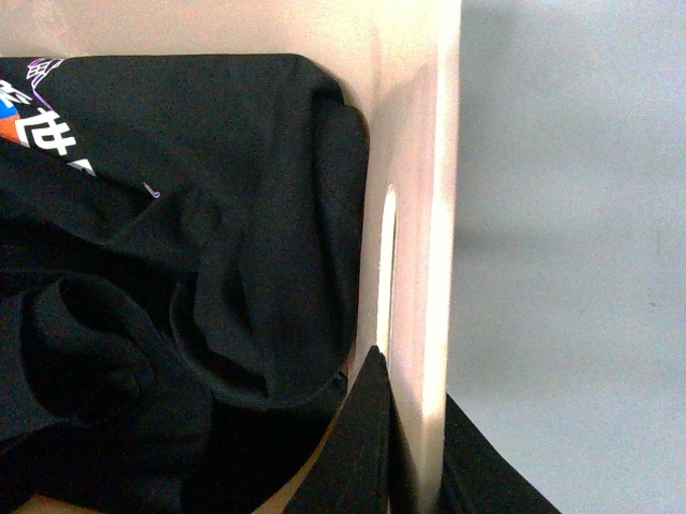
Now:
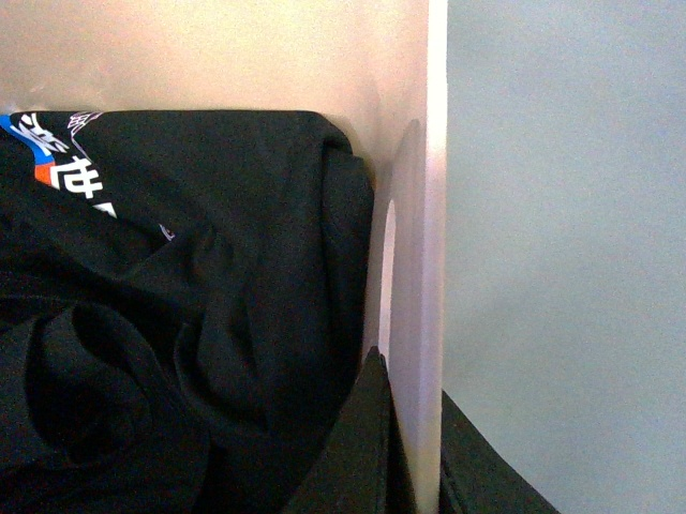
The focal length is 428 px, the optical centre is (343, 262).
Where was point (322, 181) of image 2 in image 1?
moved
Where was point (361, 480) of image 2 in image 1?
on the gripper
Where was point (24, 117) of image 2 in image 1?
out of view
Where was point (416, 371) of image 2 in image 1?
on the gripper
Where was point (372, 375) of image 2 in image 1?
on the gripper
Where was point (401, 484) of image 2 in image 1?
on the gripper
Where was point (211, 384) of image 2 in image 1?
moved
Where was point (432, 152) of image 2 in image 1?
moved
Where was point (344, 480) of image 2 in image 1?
on the gripper
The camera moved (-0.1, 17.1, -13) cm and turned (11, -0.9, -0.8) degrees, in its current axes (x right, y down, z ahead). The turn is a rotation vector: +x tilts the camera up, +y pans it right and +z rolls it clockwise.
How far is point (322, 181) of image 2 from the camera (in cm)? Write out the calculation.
Match in image 1: it moved, so can't triangulate
Depth ≈ 18.0 cm
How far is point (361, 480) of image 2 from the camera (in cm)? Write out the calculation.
Match in image 1: it moves with the camera, so can't triangulate
Depth ≈ 6.2 cm
